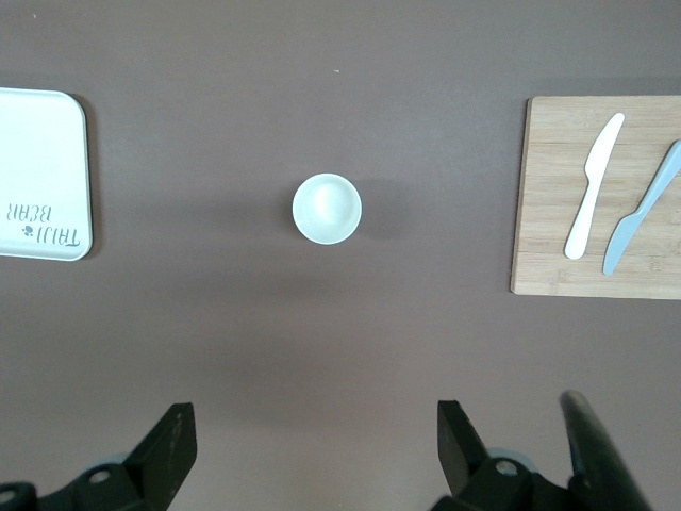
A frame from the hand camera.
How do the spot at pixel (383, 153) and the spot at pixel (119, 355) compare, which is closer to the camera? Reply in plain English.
That would be the spot at pixel (383, 153).
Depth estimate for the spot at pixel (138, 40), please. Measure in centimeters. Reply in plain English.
It's 50.3 centimeters away.
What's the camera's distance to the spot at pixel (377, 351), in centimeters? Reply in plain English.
The depth is 56.2 centimeters.
